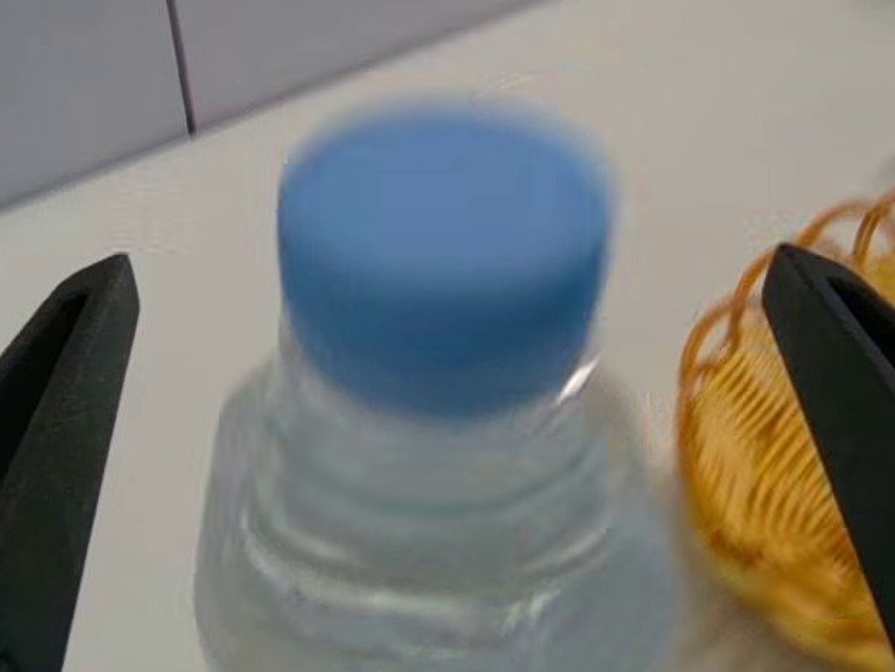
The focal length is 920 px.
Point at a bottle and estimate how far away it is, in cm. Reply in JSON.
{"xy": [438, 558], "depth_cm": 24.9}
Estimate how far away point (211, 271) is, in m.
0.36
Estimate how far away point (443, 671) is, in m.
0.22
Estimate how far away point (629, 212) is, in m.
0.39
